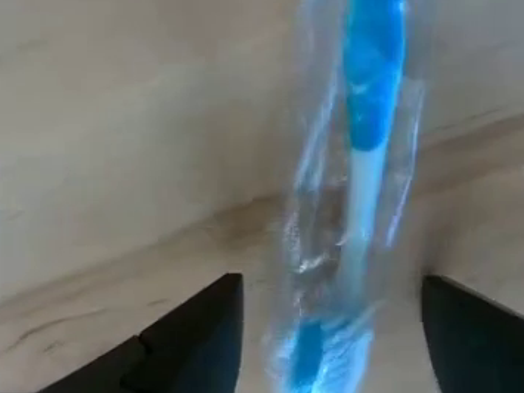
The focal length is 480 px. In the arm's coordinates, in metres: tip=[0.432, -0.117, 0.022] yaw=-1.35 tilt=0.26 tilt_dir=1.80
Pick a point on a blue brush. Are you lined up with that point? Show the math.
Blue brush: at (331, 342)
Where the gripper would land: (350, 289)
Error right in the picture ≈ -0.002 m
Error up in the picture ≈ -0.008 m
Picture right, in the arm's axes = (cos(yaw), sin(yaw)) = (cos(-1.35), sin(-1.35)) = (0.219, -0.976)
Picture up, in the arm's axes = (-sin(yaw), cos(yaw)) = (0.976, 0.219)
Move = error right × picture right + error up × picture up = -0.002 × (0.219, -0.976) + (-0.008) × (0.976, 0.219) = (-0.008, 0.000) m
Target = tip + move = (0.432, -0.117) + (-0.008, 0.000) = (0.424, -0.117) m
Distance to move = √((-0.008)² + 0.000²) = 0.008 m
Lined up (within 0.02 m)? 0.008 < 0.02, so yes
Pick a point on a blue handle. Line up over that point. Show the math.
Blue handle: at (374, 55)
Where the gripper would land: (350, 289)
Error right in the picture ≈ 0.004 m
Error up in the picture ≈ 0.052 m
Picture right, in the arm's axes = (cos(yaw), sin(yaw)) = (cos(-1.35), sin(-1.35)) = (0.219, -0.976)
Picture up, in the arm's axes = (-sin(yaw), cos(yaw)) = (0.976, 0.219)
Move = error right × picture right + error up × picture up = 0.004 × (0.219, -0.976) + 0.052 × (0.976, 0.219) = (0.052, 0.007) m
Target = tip + move = (0.432, -0.117) + (0.052, 0.007) = (0.484, -0.110) m
Distance to move = √(0.052² + 0.007²) = 0.052 m
Already lined up (within 0.02 m)? 0.052 ≥ 0.02, so no
